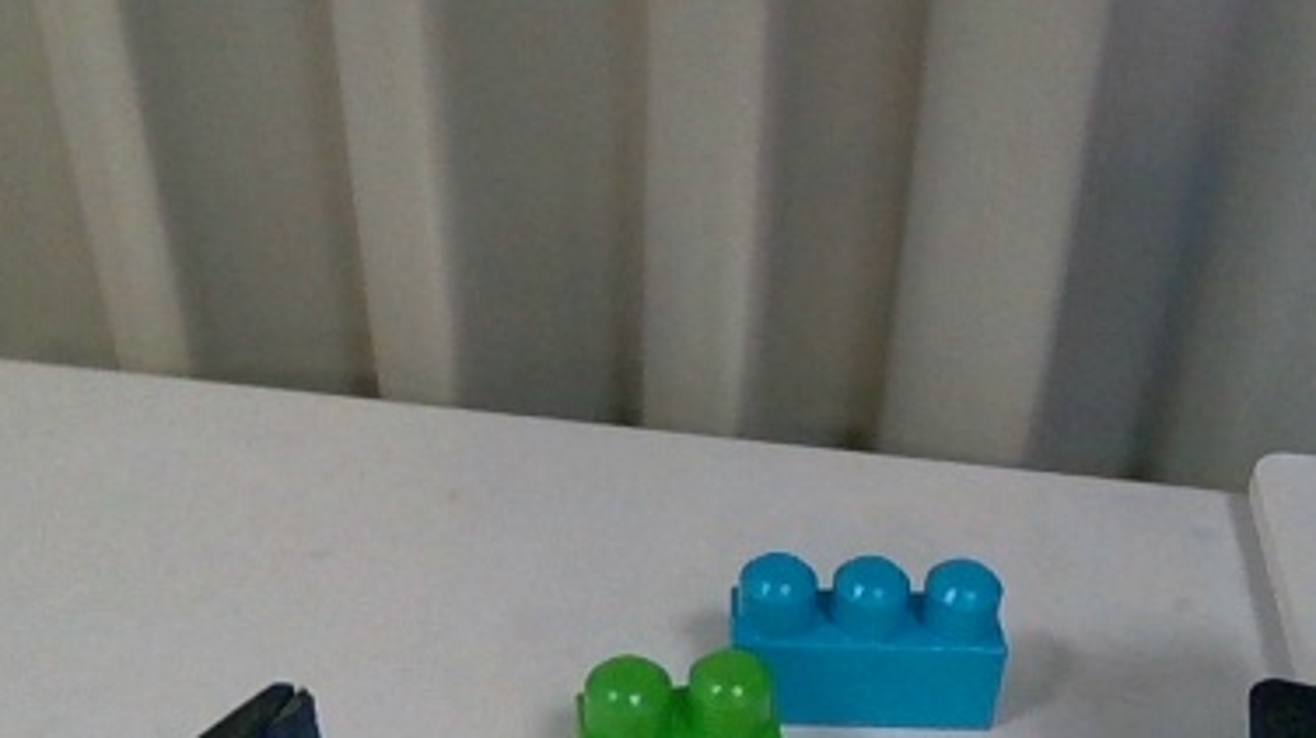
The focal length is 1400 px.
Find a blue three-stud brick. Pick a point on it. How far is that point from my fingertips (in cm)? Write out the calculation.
Where the fingertips would meet: pixel (896, 733), depth ≈ 10.2 cm
Blue three-stud brick: pixel (866, 652), depth ≈ 48.5 cm
Forward = object depth − fingertip depth = 48.5 − 10.2 = 38.3 cm
Right of the fingertips ≈ 2.8 cm
Down from the fingertips ≈ 4.1 cm
Distance = √(forward² + right² + down²) = √(38.3² + 2.8² + 4.1²) = 38.6 cm
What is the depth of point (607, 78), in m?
0.66
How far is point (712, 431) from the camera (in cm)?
72.3
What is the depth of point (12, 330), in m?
0.78
